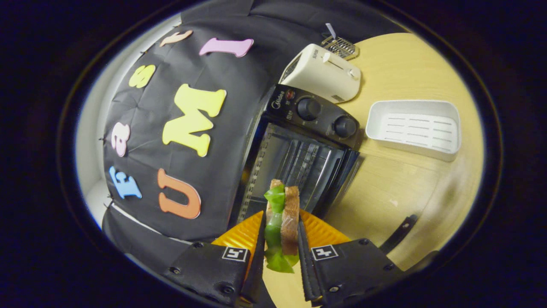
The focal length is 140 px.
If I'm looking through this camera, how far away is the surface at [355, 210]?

About 19.1 cm.

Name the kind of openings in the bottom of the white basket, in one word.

Slots

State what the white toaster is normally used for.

It is normally used for toasting slices of bread.

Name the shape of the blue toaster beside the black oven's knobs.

The toaster is white, not blue.

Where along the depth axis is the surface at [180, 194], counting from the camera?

About 58.5 cm.

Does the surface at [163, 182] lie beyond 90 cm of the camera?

No.

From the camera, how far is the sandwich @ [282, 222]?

About 10.9 cm.

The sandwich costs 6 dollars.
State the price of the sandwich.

The sandwich costs 6 dollars.

